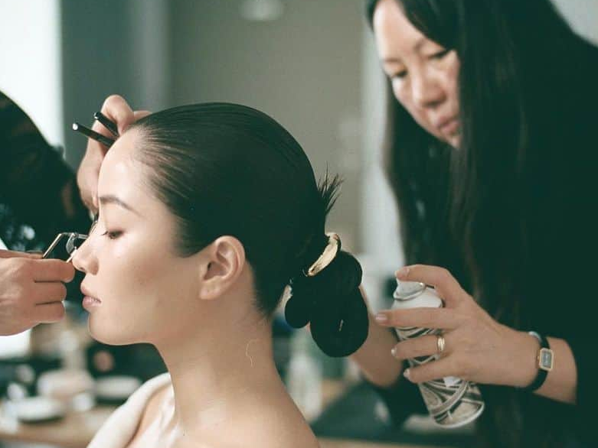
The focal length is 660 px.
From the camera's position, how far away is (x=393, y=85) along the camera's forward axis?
1.00m

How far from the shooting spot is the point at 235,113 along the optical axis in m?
0.74

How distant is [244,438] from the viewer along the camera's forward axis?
0.74 m

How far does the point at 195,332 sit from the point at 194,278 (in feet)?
0.25

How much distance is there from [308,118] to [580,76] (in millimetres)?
1267

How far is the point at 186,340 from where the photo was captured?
0.77 metres

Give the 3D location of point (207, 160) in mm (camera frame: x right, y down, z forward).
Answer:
(-97, -68, 707)

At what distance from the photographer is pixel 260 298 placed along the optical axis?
776mm

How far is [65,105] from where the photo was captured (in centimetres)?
144

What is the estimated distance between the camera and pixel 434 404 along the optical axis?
827 millimetres

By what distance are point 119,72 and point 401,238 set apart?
3.31ft

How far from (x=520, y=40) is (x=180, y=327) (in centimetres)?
59

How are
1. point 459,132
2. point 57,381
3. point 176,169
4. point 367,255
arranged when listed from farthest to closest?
1. point 367,255
2. point 57,381
3. point 459,132
4. point 176,169

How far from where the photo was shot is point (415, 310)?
0.76 meters

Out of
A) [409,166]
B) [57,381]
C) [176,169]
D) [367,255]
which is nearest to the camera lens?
[176,169]

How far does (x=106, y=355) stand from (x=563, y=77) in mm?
1346

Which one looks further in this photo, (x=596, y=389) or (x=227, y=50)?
(x=227, y=50)

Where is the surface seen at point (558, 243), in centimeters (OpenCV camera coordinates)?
(36, 3, 90)

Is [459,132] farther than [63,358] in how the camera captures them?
No

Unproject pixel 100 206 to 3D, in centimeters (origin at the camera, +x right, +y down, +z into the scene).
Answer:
(-23, -2, 75)

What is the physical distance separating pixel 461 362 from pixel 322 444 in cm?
66

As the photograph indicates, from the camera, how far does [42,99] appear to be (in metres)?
1.49

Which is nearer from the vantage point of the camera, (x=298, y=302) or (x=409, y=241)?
(x=298, y=302)
